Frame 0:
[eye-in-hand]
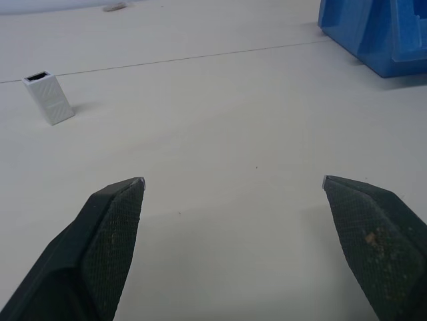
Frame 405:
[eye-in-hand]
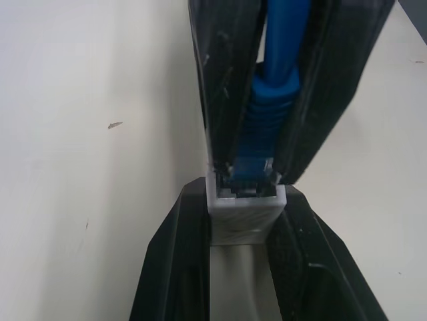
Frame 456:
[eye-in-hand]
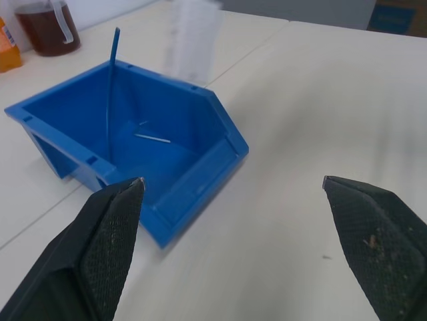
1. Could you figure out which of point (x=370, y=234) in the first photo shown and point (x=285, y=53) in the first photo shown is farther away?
point (x=285, y=53) in the first photo shown
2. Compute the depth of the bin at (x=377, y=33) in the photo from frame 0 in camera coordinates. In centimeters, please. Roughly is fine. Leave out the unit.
21
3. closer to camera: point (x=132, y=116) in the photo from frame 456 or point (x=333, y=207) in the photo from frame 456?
point (x=333, y=207) in the photo from frame 456
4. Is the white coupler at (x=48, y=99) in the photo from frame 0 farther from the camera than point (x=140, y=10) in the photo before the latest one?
Yes
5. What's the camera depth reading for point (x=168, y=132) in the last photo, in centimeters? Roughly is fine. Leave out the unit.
30
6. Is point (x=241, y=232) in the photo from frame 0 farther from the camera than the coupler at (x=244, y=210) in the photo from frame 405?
Yes
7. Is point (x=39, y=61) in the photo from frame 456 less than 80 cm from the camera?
Yes
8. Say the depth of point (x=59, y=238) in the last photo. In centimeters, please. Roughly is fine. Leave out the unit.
6
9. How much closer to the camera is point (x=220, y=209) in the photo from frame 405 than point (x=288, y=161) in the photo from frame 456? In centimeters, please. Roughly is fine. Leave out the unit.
21
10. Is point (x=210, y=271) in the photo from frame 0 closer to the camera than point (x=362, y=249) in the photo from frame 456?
No
